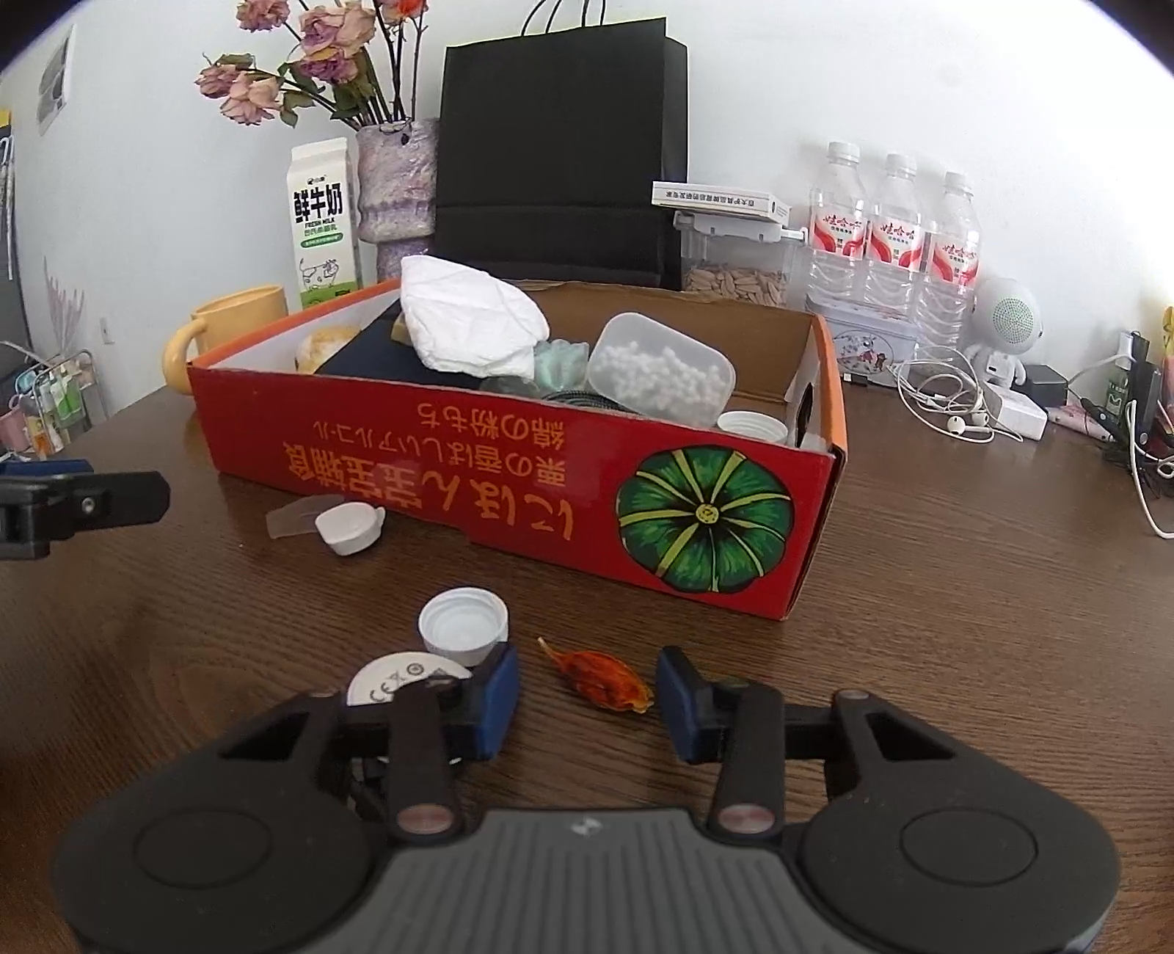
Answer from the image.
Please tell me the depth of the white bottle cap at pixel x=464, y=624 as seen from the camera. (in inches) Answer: Close to 7.0 in.
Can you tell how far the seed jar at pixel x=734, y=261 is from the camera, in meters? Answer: The camera is 0.449 m from the seed jar at pixel x=734, y=261.
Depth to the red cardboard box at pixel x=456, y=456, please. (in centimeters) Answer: I'd say 20.1 cm.
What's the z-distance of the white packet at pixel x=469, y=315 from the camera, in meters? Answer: Roughly 0.250 m from the viewpoint.
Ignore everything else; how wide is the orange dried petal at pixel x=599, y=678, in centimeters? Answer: It's about 1.6 cm across.
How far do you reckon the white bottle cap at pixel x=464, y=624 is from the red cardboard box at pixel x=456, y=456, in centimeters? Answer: Roughly 6.4 cm.
